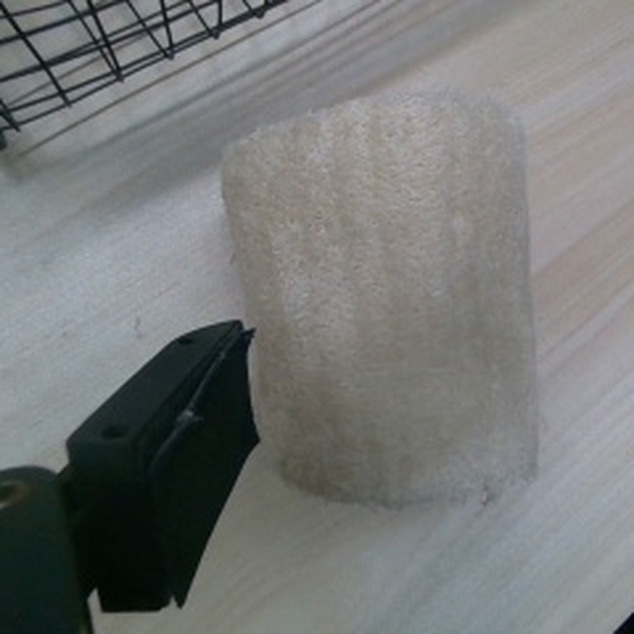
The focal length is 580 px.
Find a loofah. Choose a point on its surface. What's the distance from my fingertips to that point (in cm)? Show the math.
Where the fingertips would meet: at (453, 355), depth ≈ 11.4 cm
Loofah: at (373, 188), depth ≈ 10.0 cm
Forward = object depth − fingertip depth = 10.0 − 11.4 = -1.4 cm
Right of the fingertips ≈ -1.5 cm
Down from the fingertips ≈ -3.0 cm
Straight-line distance = √(forward² + right² + down²) = √((-1.4)² + (-1.5)² + (-3.0)²) = 3.6 cm
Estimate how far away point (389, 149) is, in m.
0.098
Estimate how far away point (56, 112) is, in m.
0.141
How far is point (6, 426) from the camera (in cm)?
13.7
